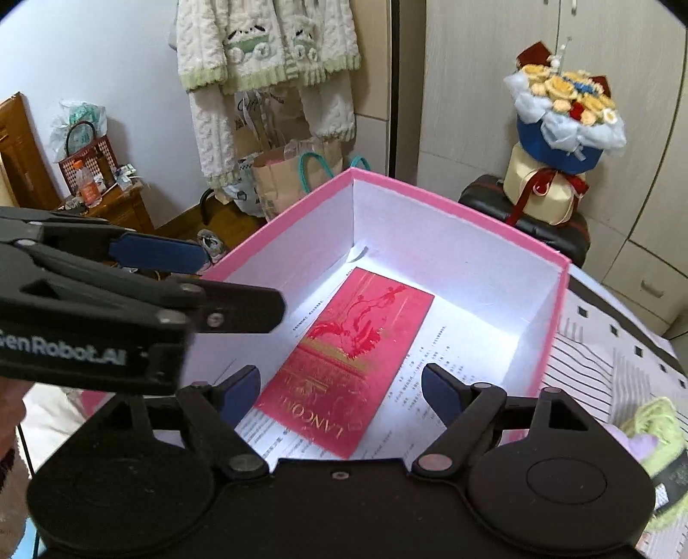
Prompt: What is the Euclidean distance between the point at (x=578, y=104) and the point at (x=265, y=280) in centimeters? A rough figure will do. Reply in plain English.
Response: Roughly 60 centimetres.

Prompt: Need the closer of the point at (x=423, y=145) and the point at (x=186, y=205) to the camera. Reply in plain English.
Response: the point at (x=423, y=145)

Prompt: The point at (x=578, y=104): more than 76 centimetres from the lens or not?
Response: nope

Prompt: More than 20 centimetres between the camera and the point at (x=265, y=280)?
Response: yep

